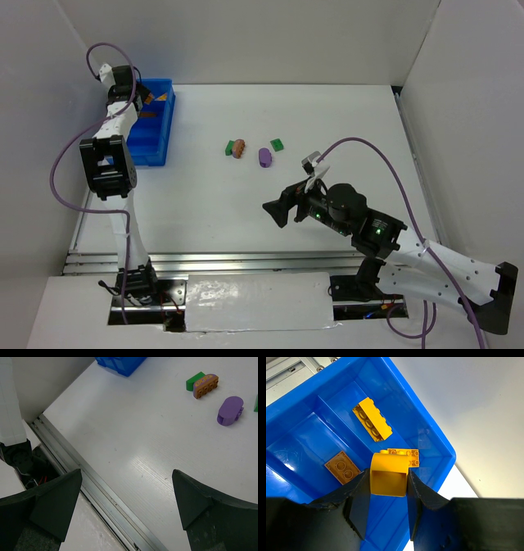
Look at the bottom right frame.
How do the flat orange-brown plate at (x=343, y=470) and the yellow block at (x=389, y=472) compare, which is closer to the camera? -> The yellow block, I think.
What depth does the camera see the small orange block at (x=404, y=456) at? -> Approximately 14 centimeters.
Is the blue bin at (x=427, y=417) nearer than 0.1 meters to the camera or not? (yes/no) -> no
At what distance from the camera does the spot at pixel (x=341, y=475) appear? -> I'd say 22 centimeters.
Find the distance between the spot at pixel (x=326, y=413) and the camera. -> Looks like 19 centimeters.
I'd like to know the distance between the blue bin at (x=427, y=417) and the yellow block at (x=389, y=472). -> Estimated: 12 centimeters.
